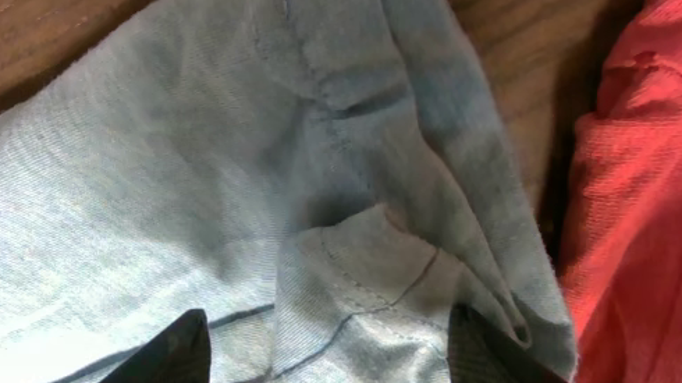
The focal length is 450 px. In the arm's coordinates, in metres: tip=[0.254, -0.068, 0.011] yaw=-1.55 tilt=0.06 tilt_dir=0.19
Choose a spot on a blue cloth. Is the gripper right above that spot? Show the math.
Blue cloth: at (344, 265)
Where the gripper would land: (325, 325)
Offset right in the picture ≈ 0.004 m
Offset up in the picture ≈ 0.015 m
Picture right, in the arm's axes = (cos(yaw), sin(yaw)) = (cos(-1.55), sin(-1.55)) = (0.021, -1.000)
Picture up, in the arm's axes = (-sin(yaw), cos(yaw)) = (1.000, 0.021)
Move = offset right · picture right + offset up · picture up = 0.004 · (0.021, -1.000) + 0.015 · (1.000, 0.021) = (0.015, -0.004) m
Goal = tip + move = (0.254, -0.068) + (0.015, -0.004) = (0.269, -0.072) m
Distance to move = √(0.015² + (-0.004)²) = 0.016 m
Lined up (within 0.02 m)? 0.016 < 0.02, so yes
